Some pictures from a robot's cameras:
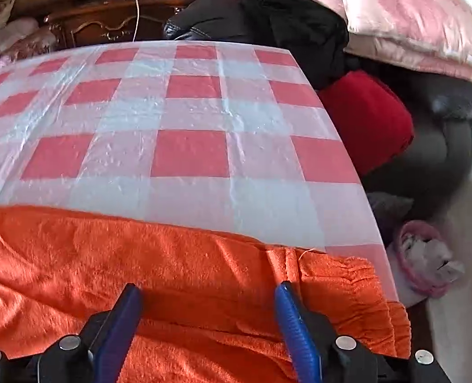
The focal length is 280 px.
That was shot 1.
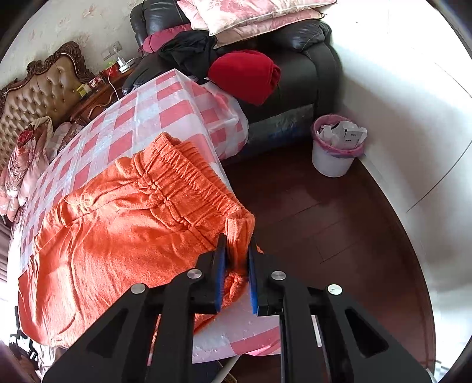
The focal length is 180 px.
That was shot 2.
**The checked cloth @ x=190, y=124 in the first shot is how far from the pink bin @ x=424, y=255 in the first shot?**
approx. 706mm

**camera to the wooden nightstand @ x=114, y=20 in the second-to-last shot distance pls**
approx. 803mm

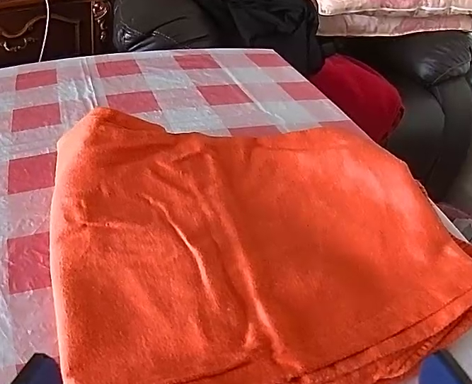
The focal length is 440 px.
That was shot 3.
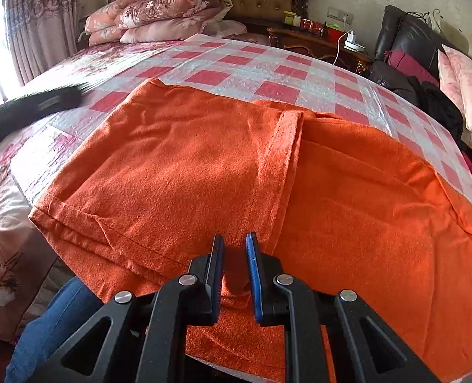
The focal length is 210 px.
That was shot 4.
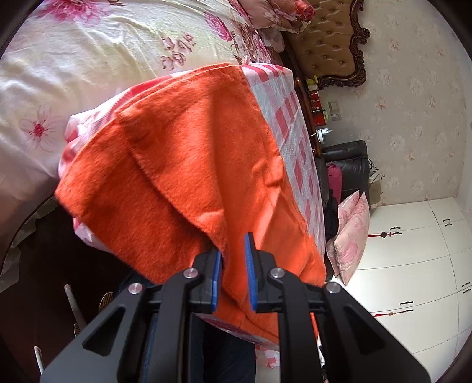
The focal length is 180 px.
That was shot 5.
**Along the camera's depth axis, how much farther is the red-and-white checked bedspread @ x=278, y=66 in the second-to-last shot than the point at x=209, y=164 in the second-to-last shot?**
approx. 187mm

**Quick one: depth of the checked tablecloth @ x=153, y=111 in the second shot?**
approx. 284mm

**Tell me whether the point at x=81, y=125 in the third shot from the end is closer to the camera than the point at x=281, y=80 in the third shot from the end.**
yep

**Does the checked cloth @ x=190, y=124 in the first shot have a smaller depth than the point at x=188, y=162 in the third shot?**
yep

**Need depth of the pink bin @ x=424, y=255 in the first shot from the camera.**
approx. 617mm

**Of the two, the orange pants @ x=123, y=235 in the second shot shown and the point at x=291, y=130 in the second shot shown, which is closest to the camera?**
the orange pants @ x=123, y=235 in the second shot shown

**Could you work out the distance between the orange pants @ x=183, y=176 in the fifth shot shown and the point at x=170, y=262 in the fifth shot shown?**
approx. 48mm

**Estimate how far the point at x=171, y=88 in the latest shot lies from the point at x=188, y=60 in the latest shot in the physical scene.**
approx. 265mm

